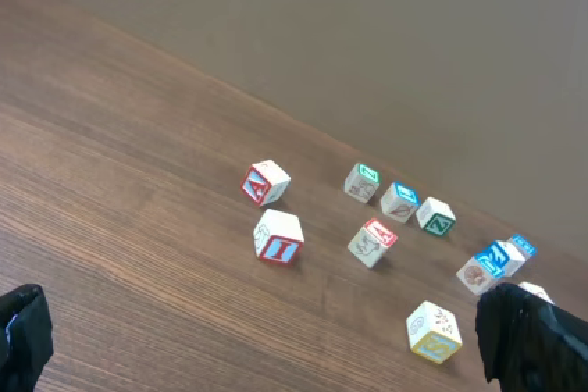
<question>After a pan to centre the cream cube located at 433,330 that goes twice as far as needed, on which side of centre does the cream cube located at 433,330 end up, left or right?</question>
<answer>Left</answer>
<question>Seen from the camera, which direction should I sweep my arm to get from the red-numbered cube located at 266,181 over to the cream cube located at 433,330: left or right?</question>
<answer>Right</answer>
